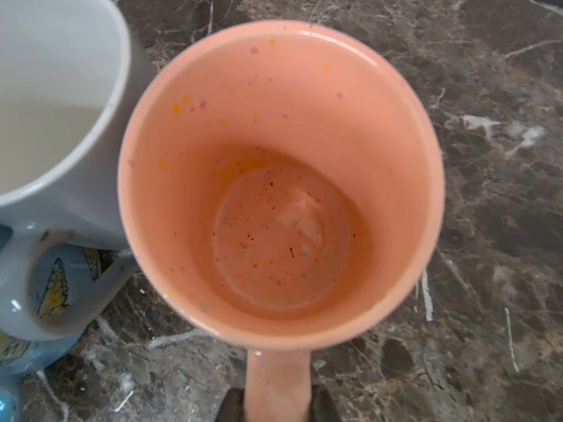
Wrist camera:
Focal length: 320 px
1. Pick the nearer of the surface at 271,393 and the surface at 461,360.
surface at 271,393
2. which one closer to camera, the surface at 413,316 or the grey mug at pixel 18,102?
grey mug at pixel 18,102
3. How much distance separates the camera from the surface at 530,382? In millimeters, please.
148
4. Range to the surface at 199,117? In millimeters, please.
109
